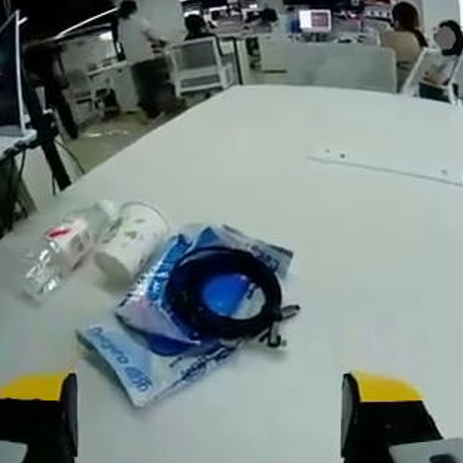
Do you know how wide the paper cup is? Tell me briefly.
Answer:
Best guess: 4.9 centimeters.
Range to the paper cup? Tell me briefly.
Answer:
About 35.5 centimeters.
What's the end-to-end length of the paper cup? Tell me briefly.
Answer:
Best guess, 9.7 centimeters.
